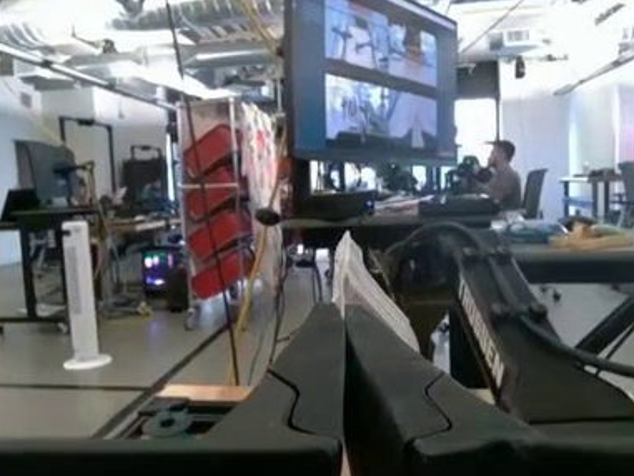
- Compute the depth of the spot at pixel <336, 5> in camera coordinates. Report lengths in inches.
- 44.8 inches
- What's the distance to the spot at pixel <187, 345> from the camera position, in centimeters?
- 380.5 centimeters
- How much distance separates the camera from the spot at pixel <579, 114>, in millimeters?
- 4929 millimeters
